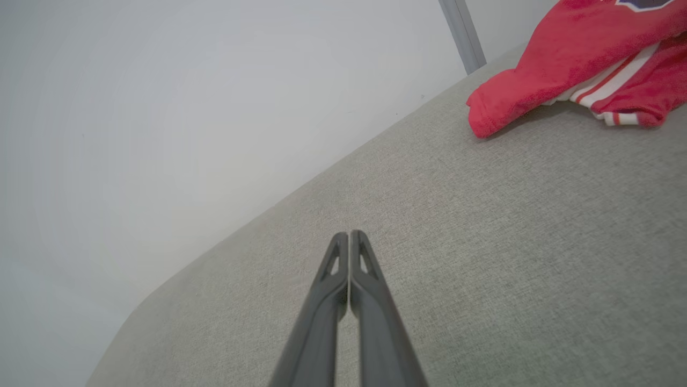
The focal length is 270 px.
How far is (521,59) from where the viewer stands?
0.260 meters

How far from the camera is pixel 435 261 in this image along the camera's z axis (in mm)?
194

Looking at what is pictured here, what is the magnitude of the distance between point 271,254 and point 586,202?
305 mm

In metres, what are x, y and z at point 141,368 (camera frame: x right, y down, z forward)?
(-0.268, 0.234, 0.345)

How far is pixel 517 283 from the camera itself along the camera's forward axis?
15.5 centimetres

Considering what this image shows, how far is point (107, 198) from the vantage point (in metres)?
0.656

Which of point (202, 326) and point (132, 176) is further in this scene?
point (132, 176)

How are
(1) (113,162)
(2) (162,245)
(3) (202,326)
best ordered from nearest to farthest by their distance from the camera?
(3) (202,326), (1) (113,162), (2) (162,245)

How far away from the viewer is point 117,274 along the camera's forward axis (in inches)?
30.90

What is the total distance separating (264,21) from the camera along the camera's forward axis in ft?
1.639

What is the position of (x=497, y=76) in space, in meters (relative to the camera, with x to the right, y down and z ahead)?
(0.162, -0.123, 0.273)

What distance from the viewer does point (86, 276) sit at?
0.780 m

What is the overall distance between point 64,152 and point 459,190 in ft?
2.724

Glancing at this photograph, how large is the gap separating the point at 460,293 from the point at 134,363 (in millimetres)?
461

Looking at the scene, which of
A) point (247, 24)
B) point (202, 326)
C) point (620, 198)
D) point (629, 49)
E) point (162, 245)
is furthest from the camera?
point (162, 245)

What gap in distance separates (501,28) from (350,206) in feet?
1.931

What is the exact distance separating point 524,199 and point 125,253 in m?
0.952

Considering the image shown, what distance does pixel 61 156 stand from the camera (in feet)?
1.942

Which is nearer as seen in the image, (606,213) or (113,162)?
(606,213)

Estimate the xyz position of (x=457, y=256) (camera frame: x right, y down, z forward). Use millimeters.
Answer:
(81, 44, 187)

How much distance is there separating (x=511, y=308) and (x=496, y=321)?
0.012 meters

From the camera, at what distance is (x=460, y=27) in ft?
1.833
